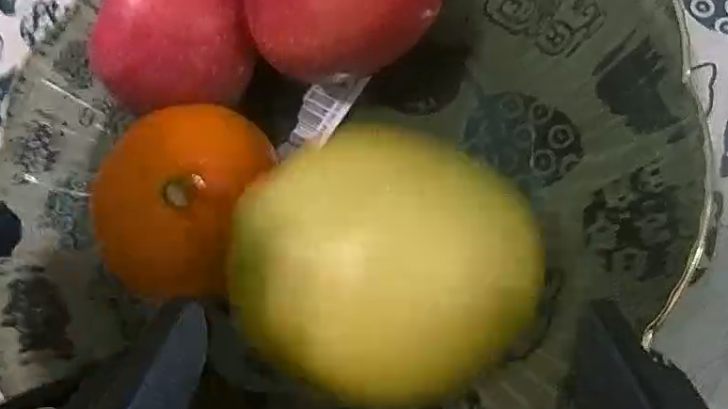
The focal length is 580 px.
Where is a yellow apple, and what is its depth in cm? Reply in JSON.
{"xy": [387, 265], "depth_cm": 11.9}
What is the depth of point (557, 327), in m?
0.157
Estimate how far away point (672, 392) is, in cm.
7.9
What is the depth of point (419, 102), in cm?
20.6
